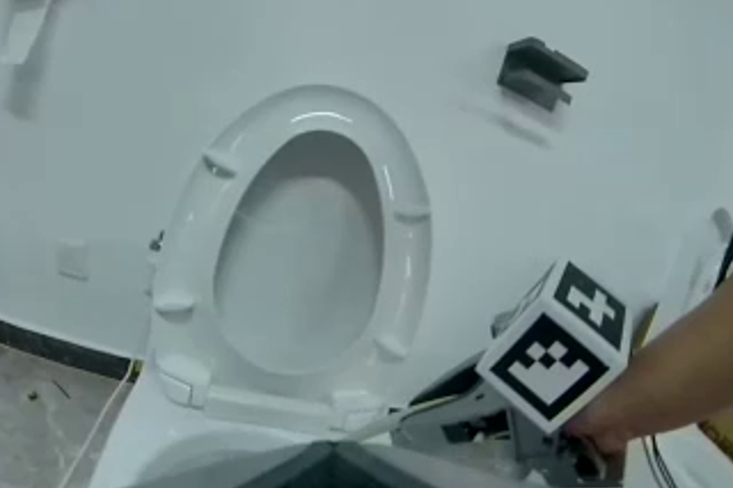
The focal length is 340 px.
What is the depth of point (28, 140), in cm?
64.5
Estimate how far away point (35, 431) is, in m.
0.648
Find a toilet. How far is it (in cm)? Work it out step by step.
Pixel: (289, 280)
Edge pixels: (154, 273), (409, 348)
Span in pixels = sqrt((409 - 154)**2 + (348 - 273)**2) = 266 px
Actual span ~ 35.5 cm
Depth = focal length * actual span / span in pixels = 340 * 35.5 / 266 = 45.4 cm
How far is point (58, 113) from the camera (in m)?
0.634
